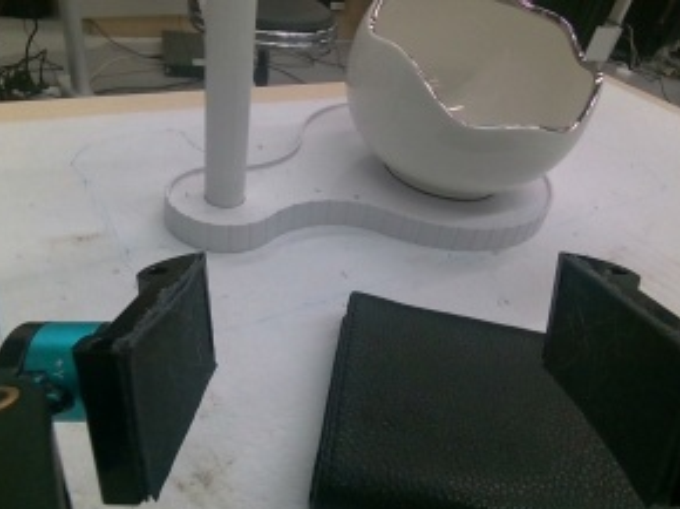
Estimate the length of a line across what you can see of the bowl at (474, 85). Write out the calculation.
Physical size ≈ 12.9 cm
Opposite edges: (350, 99), (596, 99)
Apparent size = 596 - 350 = 246 px
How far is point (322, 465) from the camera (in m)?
0.15
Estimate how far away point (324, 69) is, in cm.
221.5
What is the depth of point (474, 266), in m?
0.27
